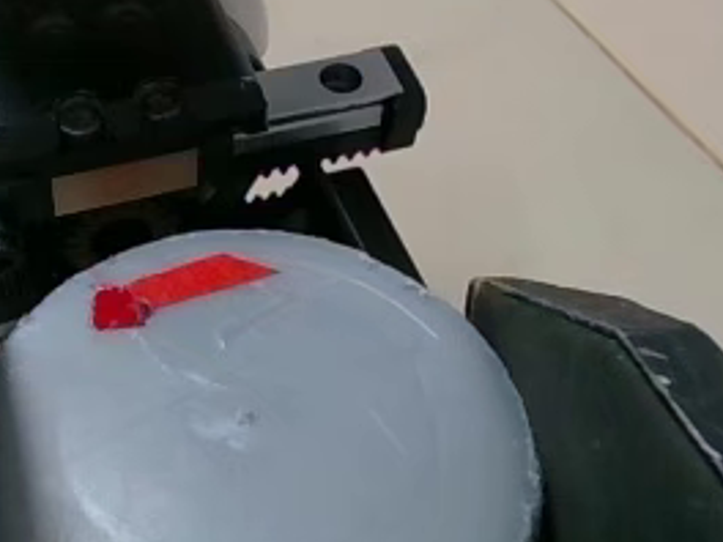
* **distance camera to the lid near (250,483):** 0.08 metres
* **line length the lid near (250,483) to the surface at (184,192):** 0.06 metres
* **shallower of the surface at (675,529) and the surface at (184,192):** the surface at (675,529)
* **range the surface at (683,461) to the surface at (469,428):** 0.02 metres
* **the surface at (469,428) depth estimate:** 0.09 metres
